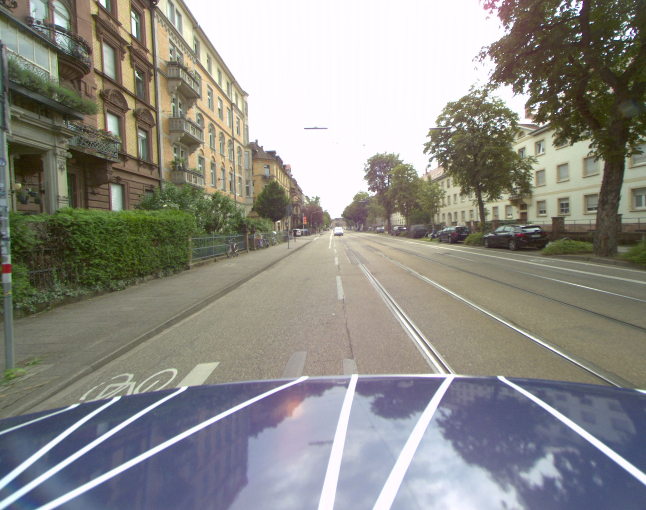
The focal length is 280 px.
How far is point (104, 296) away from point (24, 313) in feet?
5.73

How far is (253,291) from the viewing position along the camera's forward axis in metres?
8.47

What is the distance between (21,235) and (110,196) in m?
12.4

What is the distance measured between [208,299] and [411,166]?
37.4 m

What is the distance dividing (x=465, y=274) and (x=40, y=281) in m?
10.3

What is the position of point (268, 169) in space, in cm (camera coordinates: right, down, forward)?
(-1135, -1874, 6272)

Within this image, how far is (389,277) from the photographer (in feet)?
29.4

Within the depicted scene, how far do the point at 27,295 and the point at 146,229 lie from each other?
3269 millimetres

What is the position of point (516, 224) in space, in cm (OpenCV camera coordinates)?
(1837, -280, 2471)

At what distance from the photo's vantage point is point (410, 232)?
34.8 meters

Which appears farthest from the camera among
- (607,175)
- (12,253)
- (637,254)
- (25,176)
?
(25,176)

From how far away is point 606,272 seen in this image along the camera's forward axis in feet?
26.5

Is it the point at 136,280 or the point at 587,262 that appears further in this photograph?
the point at 587,262

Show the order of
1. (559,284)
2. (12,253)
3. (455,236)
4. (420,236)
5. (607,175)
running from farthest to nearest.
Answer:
(420,236), (455,236), (607,175), (559,284), (12,253)

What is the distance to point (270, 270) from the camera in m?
12.9

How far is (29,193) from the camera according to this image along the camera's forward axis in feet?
33.7

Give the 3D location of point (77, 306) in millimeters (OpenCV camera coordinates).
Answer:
(-5156, 1055, 6857)

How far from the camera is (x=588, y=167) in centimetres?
1997

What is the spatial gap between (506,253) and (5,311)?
17481 millimetres

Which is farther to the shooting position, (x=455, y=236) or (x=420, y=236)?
(x=420, y=236)

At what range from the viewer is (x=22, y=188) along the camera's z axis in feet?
39.0

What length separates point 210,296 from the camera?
7.74 metres

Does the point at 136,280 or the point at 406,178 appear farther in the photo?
the point at 406,178
